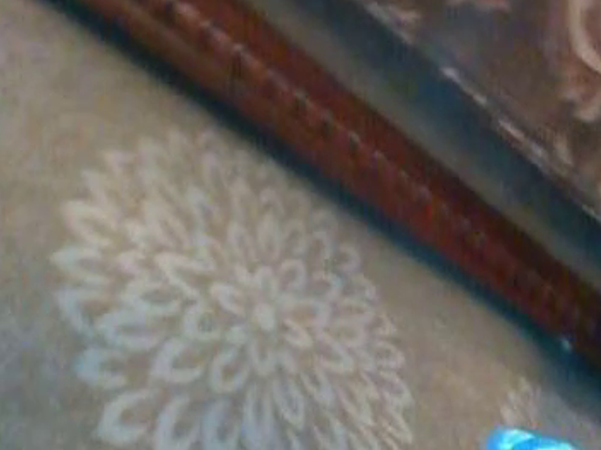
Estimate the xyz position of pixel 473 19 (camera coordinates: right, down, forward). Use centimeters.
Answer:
(17.3, -15.3, 55.3)

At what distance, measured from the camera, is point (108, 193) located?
0.618 m

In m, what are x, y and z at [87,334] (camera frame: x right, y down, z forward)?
(-0.189, 0.075, 0.518)

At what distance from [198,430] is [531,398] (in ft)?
2.088

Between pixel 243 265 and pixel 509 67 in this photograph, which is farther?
pixel 243 265

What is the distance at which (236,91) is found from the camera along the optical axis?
26.92 inches

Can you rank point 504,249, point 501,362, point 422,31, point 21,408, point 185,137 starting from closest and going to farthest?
point 21,408 < point 422,31 < point 185,137 < point 504,249 < point 501,362

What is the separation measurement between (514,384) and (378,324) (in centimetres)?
30.5

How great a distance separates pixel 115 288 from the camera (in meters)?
0.559

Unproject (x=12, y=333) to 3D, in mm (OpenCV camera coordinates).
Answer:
(-236, 68, 481)

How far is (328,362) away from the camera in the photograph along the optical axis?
0.678 meters

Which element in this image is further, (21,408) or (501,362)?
(501,362)

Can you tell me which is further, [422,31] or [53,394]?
[422,31]

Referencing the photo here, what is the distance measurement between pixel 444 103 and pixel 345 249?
217 millimetres

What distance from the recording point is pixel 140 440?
0.492 m

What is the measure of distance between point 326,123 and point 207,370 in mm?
277

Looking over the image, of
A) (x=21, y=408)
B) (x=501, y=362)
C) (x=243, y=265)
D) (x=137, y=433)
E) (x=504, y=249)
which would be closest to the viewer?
(x=21, y=408)

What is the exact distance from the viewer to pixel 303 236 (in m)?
0.774

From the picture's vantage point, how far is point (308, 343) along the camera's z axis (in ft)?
2.208

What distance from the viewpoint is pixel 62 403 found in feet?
1.549

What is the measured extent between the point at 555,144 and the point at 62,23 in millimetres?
589

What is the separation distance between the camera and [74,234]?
22.27 inches

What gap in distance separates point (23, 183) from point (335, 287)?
1.243 feet
